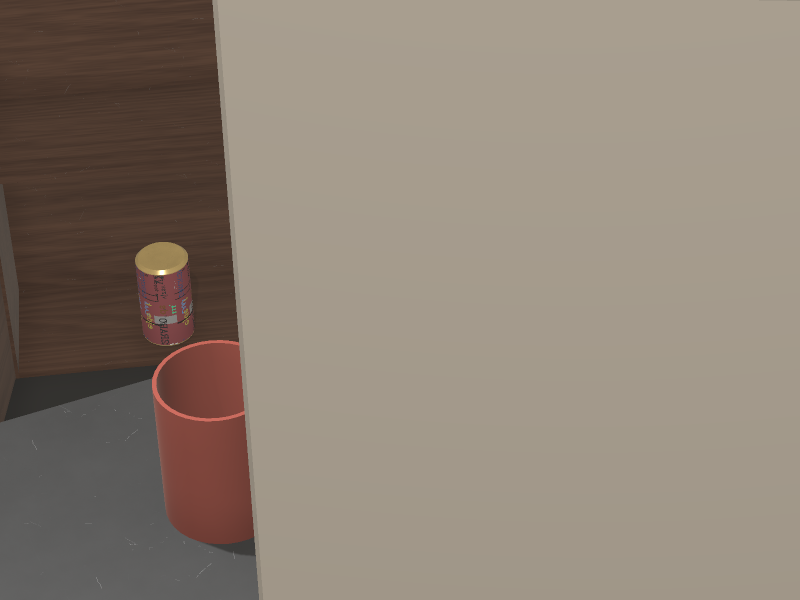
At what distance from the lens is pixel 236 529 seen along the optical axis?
1562 millimetres

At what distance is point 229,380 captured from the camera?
158.1cm

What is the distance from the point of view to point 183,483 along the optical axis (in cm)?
154.2

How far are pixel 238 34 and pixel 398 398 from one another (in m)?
0.21

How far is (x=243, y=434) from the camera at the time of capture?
1512 millimetres

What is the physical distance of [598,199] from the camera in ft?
3.19

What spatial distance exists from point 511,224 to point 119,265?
2021 mm

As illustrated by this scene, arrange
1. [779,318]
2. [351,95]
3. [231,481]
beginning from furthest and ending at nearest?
1. [231,481]
2. [779,318]
3. [351,95]

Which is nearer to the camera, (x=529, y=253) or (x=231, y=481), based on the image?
(x=529, y=253)

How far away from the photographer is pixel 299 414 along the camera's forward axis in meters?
1.06

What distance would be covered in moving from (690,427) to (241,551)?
579mm

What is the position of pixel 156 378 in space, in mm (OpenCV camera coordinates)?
(-165, 53, 1532)

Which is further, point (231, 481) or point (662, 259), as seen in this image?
point (231, 481)

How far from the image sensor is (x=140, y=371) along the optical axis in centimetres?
284.9

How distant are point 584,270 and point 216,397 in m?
0.64

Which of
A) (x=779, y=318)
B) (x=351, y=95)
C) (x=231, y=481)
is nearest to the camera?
(x=351, y=95)

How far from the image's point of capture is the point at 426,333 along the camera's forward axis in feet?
3.36

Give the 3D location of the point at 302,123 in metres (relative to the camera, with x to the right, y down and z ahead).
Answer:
(-0.041, -0.074, 0.956)

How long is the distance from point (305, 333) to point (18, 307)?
1.95m

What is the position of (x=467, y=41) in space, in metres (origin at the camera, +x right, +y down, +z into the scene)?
(0.028, -0.106, 0.926)

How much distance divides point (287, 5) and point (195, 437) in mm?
631

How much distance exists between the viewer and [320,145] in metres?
0.96
